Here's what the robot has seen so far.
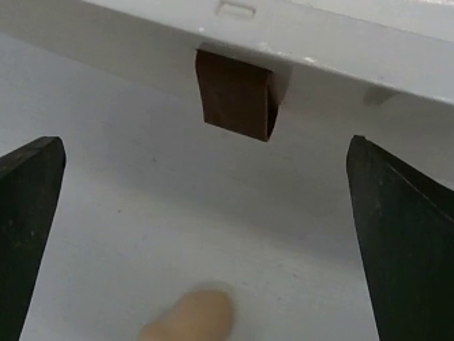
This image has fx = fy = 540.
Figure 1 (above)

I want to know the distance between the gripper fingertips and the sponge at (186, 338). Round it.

17 centimetres

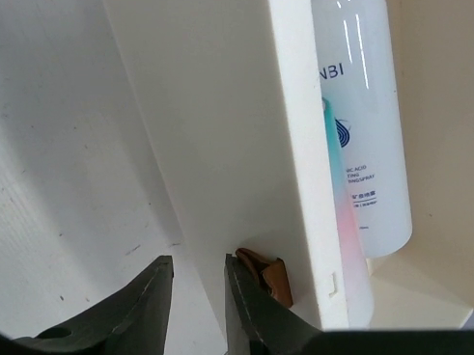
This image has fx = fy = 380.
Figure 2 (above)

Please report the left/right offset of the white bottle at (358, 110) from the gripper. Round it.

8 centimetres right

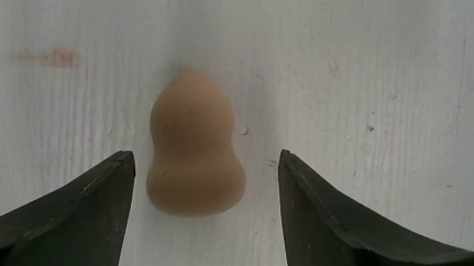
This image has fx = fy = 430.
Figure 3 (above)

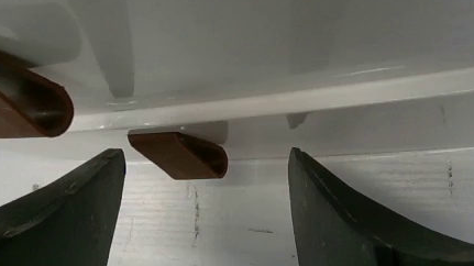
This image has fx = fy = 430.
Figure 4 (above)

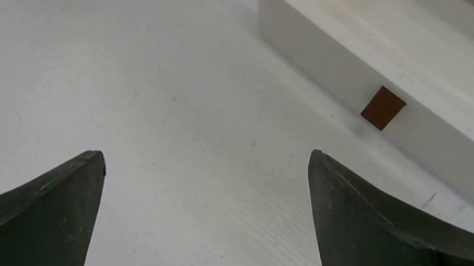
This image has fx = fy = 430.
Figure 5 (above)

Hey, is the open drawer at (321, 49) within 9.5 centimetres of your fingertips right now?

No

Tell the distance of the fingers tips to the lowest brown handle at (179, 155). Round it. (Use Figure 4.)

1 centimetre

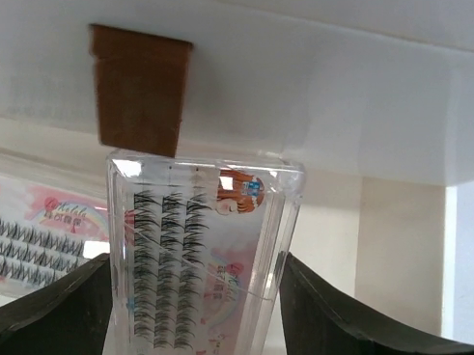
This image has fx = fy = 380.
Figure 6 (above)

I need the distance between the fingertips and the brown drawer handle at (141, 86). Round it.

8 centimetres

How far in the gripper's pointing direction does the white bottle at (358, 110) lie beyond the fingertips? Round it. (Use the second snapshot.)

8 centimetres

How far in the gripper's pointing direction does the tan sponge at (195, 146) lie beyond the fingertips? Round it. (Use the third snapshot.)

1 centimetre

